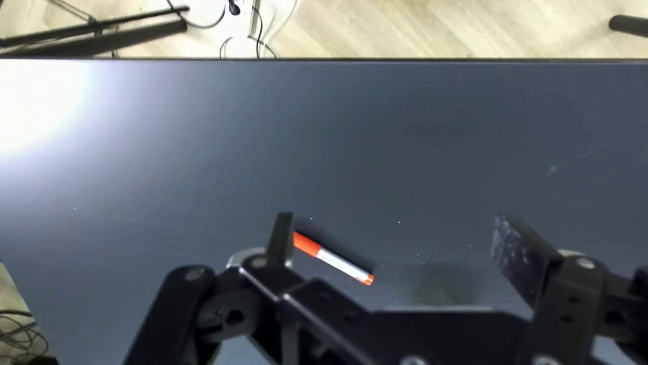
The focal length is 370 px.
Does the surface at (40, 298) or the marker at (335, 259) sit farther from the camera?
surface at (40, 298)

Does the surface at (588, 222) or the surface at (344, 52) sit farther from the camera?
surface at (344, 52)

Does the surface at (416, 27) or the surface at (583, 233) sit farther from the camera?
surface at (416, 27)

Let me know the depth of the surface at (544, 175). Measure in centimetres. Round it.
45

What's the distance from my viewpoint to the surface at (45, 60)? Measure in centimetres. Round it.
47

